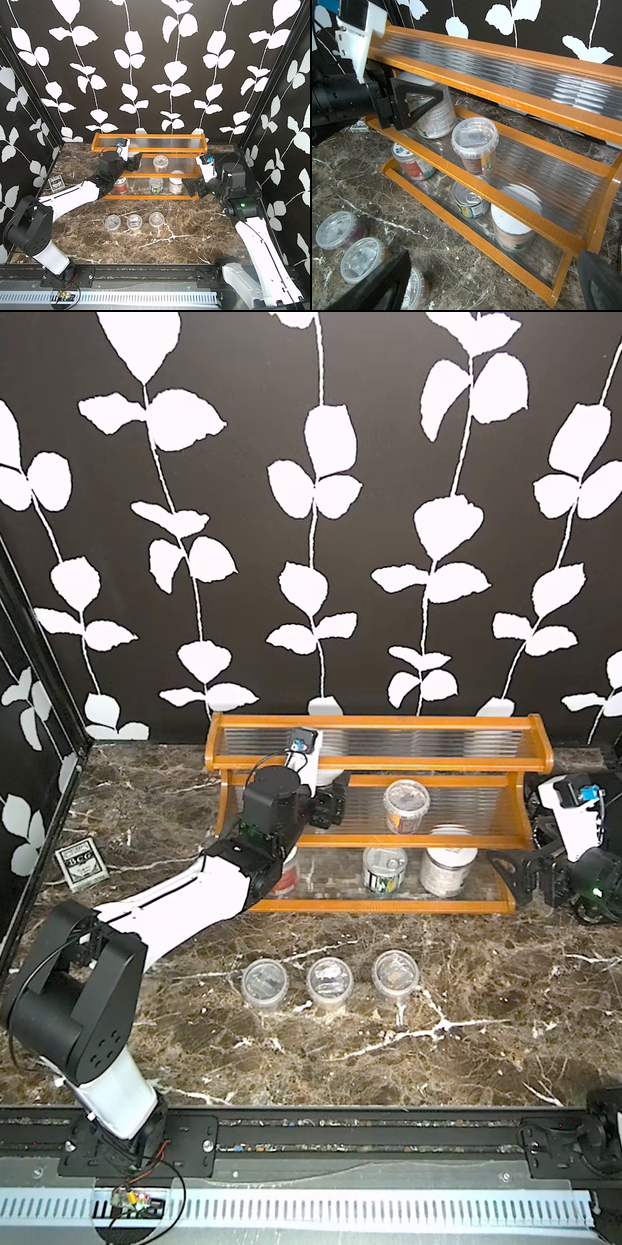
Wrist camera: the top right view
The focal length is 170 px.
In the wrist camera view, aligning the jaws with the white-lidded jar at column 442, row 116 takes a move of 9.2 centimeters to the left and 1.1 centimeters up.
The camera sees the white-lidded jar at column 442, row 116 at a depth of 31.9 centimeters.
